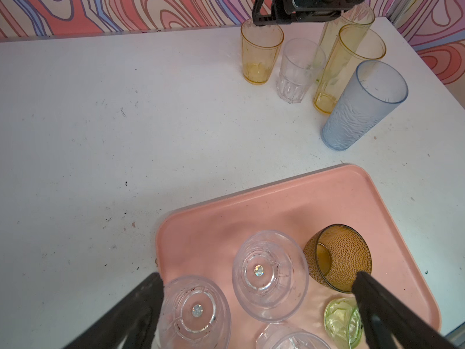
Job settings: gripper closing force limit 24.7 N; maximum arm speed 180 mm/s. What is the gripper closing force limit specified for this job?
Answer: The gripper closing force limit is 24.7 N.
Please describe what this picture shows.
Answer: A gripper is positioned over a pink tray holding clear, amber and green cups, while more clear, amber and blue cups stand on the white surface beyond it.
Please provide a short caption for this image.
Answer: Assorted cups on a table and tray
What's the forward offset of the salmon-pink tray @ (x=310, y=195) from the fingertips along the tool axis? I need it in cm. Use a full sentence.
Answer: Along the tool axis, the salmon-pink tray @ (x=310, y=195) sits beyond the tool tip by 23.5 centimetres.
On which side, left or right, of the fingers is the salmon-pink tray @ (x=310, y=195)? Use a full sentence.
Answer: The salmon-pink tray @ (x=310, y=195) lies to the gripper's right.
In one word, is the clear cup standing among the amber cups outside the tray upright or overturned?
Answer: Upright
